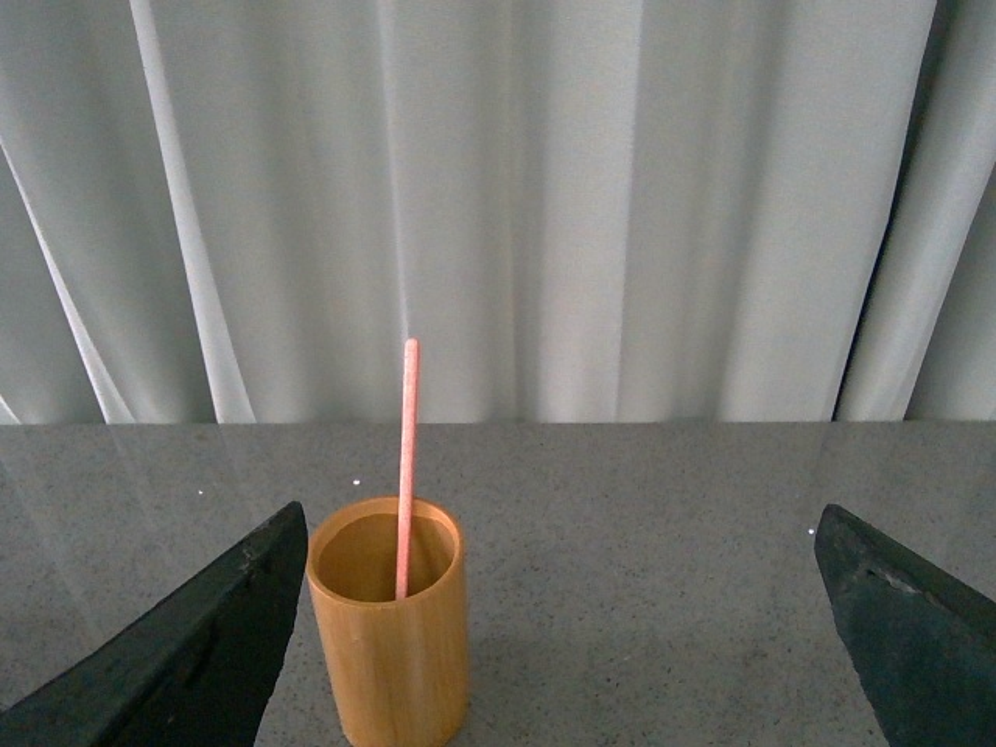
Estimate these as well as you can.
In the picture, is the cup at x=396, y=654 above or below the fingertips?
below
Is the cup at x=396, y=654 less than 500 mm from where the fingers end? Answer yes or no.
yes
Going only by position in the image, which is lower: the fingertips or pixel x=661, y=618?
pixel x=661, y=618
